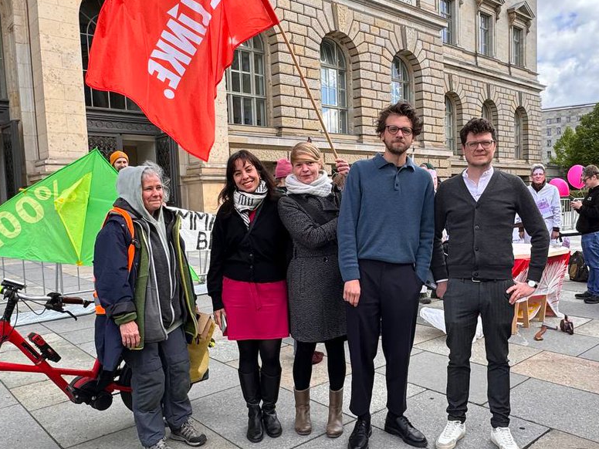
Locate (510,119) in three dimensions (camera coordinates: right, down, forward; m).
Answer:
(14.05, -6.94, 34.02)

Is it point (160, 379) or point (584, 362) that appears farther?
point (584, 362)

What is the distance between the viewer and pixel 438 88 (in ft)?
85.2

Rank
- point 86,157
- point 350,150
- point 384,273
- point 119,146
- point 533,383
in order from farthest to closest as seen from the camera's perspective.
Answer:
point 350,150
point 119,146
point 86,157
point 533,383
point 384,273

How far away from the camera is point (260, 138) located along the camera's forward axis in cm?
1927

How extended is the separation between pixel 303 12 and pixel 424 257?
61.9ft

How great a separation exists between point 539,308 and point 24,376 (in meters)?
5.53

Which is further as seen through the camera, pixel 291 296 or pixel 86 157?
pixel 86 157

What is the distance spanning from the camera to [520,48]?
36005mm

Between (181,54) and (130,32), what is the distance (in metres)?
0.44

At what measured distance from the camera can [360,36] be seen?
2225 centimetres

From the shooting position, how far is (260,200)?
3517 millimetres

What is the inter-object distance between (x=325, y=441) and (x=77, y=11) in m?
14.7

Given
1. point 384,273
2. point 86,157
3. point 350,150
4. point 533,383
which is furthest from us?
point 350,150

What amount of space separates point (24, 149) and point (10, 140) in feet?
2.03

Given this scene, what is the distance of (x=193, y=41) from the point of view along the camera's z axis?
14.9 feet

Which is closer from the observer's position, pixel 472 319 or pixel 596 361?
pixel 472 319

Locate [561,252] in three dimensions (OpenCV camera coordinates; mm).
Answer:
(3262, 349, 6255)

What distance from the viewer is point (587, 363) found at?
478 cm

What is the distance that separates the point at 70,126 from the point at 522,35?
31.9 m

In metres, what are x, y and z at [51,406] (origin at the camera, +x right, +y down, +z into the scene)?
(-1.94, 1.44, 4.33)

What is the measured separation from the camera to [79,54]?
14.9 metres

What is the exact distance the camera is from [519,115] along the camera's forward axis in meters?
35.8
